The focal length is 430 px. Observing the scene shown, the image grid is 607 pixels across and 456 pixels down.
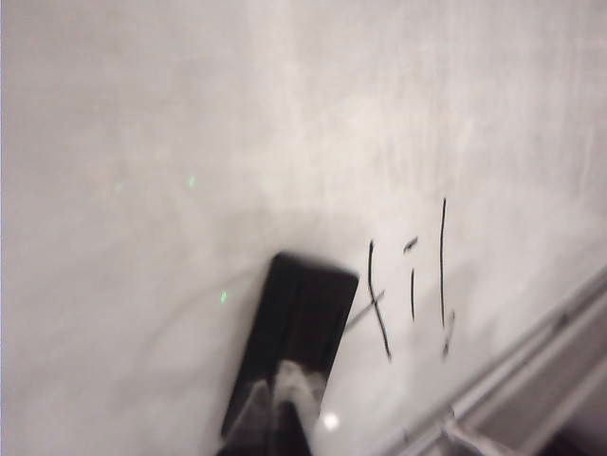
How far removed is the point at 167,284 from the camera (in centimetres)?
21.0

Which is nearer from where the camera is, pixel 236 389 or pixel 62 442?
pixel 62 442

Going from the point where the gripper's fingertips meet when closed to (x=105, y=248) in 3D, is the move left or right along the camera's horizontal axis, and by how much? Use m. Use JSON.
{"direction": "left", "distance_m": 0.080}

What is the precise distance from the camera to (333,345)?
27.5 centimetres

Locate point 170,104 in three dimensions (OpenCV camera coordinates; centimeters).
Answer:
(-6.1, -5.3, 18.6)

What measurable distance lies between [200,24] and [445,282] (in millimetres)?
260

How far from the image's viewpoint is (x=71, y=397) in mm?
199

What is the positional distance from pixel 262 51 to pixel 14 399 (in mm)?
189

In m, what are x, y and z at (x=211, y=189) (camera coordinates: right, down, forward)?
(-0.048, -0.019, 0.209)

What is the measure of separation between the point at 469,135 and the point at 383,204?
0.088 metres

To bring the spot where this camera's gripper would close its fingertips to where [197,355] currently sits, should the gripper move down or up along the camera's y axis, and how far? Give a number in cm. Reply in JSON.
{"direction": "down", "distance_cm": 3.0}

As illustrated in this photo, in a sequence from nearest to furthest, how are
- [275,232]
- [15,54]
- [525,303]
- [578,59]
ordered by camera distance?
[15,54] < [275,232] < [578,59] < [525,303]

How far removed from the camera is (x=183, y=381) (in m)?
0.232

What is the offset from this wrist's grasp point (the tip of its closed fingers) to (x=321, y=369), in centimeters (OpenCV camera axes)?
(1.5, 5.2, 18.2)

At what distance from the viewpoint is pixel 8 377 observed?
0.593 feet

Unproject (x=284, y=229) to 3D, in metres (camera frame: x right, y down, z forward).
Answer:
(-0.015, 0.000, 0.241)

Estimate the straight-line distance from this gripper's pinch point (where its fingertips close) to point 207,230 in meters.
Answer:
0.132

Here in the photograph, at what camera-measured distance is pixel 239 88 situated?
0.661ft

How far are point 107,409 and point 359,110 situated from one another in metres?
0.204

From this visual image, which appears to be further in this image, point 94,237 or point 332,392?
point 332,392

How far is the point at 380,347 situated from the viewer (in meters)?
0.324

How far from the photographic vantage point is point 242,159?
213mm

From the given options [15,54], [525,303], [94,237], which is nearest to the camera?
[15,54]

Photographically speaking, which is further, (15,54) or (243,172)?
(243,172)

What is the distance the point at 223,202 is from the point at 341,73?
0.309 ft

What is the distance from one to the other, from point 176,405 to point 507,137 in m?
0.300

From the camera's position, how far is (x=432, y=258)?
1.077 feet
